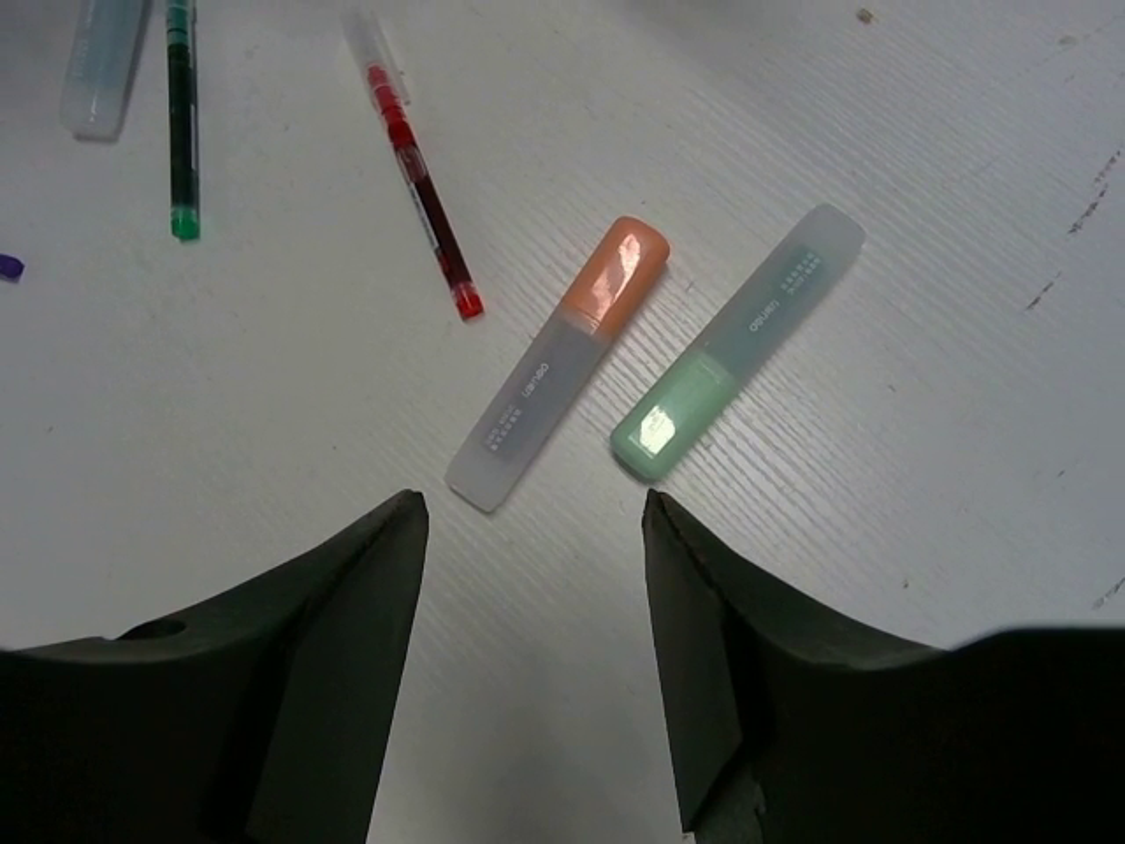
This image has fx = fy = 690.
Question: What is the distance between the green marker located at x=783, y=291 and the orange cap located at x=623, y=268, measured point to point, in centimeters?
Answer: 5.7 cm

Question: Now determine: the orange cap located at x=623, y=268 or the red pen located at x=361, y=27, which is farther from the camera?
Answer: the red pen

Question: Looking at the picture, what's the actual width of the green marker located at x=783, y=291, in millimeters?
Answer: 24 mm

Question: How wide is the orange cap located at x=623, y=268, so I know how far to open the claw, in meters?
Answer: 0.024 m

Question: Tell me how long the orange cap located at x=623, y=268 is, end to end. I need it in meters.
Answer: 0.040 m

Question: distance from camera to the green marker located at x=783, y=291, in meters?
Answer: 0.244 m

